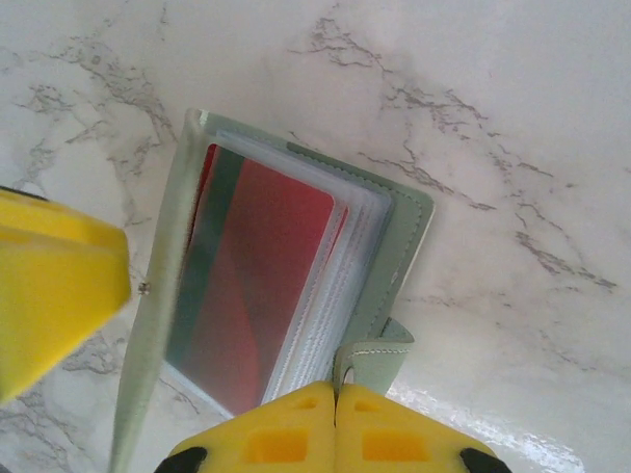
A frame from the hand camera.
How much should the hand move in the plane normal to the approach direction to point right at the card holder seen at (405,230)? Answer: right by 0.023 metres, then up by 0.021 metres
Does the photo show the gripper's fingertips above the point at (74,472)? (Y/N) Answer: Y
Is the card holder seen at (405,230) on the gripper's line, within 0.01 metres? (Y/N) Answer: N
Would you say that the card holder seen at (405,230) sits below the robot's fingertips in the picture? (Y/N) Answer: N
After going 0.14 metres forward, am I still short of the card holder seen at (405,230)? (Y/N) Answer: N
